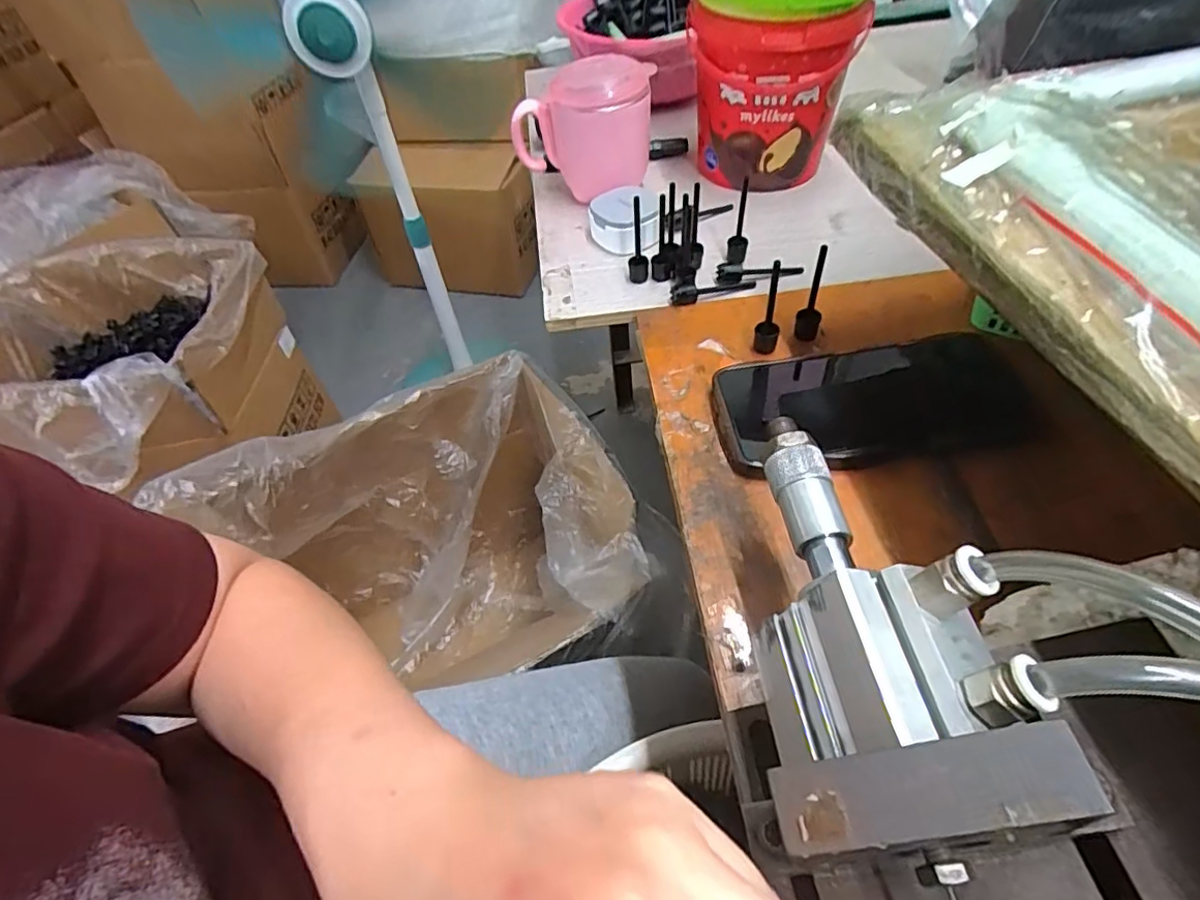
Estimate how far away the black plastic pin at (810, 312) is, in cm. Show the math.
Edge pixels: (825, 245), (803, 342)
Physical span ≈ 6.1 cm
Apparent span = √((825 − 803)² + (342 − 245)²) = 99 px
Focal length ≈ 600 px
Distance from the camera = focal length × physical span / apparent span = 600 × 6.1 / 99 = 37.0 cm
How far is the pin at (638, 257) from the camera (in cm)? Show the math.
Edge pixels: (638, 196), (638, 284)
Physical span ≈ 6.3 cm
Apparent span = 284 − 196 = 88 px
Distance from the camera = focal length × physical span / apparent span = 600 × 6.3 / 88 = 43.0 cm
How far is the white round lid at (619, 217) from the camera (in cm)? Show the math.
Edge pixels: (588, 221), (658, 221)
Physical span ≈ 5.6 cm
Apparent span = 658 − 588 = 70 px
Distance from the camera = focal length × physical span / apparent span = 600 × 5.6 / 70 = 48.0 cm
